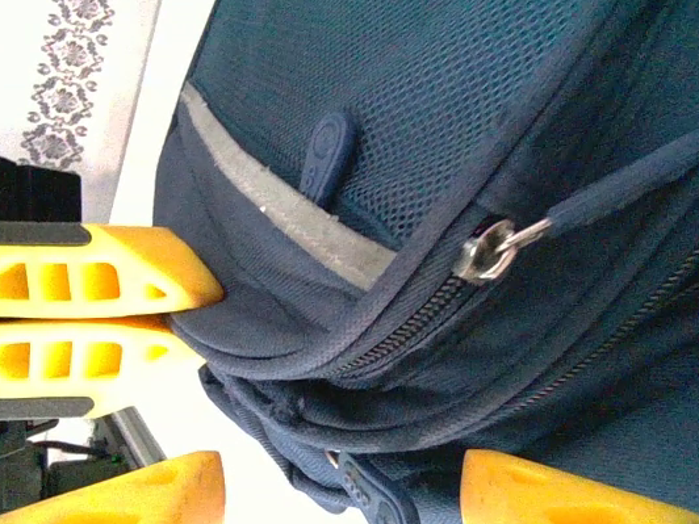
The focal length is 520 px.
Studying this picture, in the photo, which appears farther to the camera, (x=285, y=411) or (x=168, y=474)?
(x=285, y=411)

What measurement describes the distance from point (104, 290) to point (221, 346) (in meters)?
0.041

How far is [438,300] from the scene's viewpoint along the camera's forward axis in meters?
0.099

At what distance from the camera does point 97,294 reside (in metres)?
0.141

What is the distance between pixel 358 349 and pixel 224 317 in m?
0.048

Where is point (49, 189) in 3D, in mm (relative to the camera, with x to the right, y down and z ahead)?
(-109, -26, 186)

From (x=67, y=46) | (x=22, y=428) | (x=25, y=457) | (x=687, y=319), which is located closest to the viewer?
(x=687, y=319)

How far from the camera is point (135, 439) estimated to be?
49.4 centimetres

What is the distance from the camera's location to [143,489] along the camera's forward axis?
0.073 meters

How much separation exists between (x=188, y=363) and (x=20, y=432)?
3.23 inches

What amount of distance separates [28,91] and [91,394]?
639mm

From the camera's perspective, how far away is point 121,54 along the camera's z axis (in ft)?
2.246

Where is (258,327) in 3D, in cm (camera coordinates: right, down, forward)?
(-2.3, 1.7, 12.9)

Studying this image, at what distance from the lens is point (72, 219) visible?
0.643 ft

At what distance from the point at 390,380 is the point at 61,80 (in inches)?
27.67

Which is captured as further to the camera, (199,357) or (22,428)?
(22,428)

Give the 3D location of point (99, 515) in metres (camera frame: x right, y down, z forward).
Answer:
(-0.034, 0.035, 0.068)

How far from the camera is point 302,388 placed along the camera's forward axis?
0.409 feet

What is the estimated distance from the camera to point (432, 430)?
0.107 metres

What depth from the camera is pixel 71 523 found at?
67mm

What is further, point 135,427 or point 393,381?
point 135,427

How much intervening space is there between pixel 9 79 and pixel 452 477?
715mm

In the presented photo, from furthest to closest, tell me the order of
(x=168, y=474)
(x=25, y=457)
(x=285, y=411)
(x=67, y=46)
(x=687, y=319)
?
1. (x=67, y=46)
2. (x=25, y=457)
3. (x=285, y=411)
4. (x=687, y=319)
5. (x=168, y=474)
